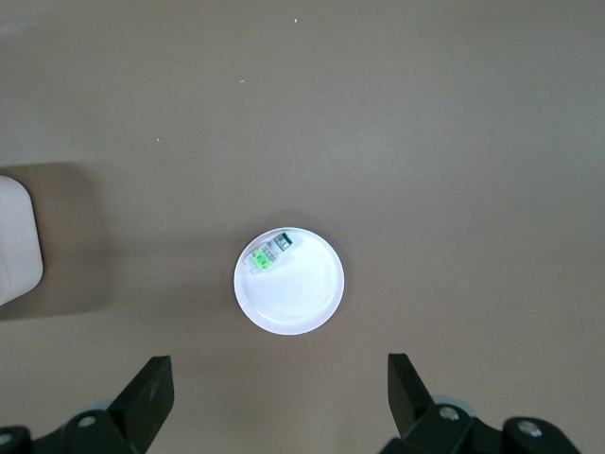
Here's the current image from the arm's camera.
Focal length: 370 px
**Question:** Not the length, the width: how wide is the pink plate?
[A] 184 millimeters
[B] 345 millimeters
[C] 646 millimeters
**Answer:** A

